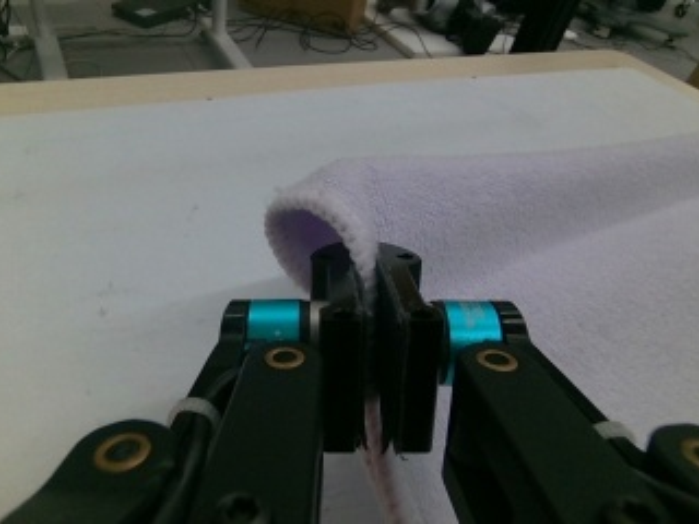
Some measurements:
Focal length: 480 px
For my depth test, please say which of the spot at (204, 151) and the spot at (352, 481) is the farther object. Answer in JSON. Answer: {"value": "spot at (204, 151)"}
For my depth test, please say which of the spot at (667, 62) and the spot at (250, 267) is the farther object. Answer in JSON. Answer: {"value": "spot at (667, 62)"}
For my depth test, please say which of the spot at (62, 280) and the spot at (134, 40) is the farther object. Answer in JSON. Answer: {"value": "spot at (134, 40)"}
